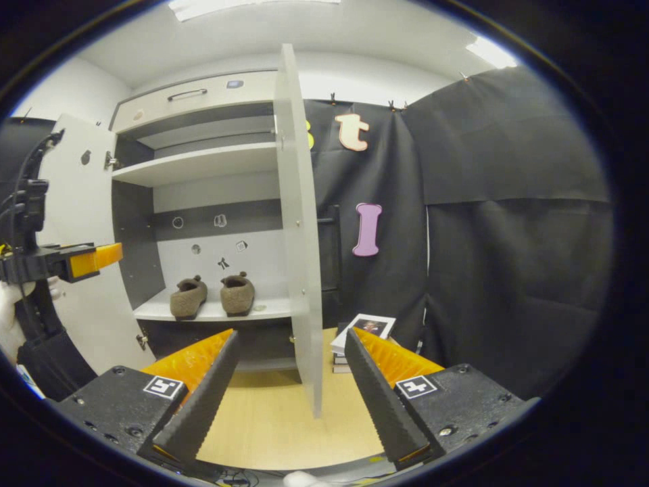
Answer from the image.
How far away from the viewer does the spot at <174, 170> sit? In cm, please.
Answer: 48.1cm
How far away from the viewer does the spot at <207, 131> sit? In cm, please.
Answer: 56.6cm
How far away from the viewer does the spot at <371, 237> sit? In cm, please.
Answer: 115.2cm
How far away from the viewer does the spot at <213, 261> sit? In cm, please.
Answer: 72.1cm
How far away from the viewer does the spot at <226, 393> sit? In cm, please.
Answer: 47.5cm
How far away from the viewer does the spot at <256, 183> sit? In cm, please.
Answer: 73.3cm
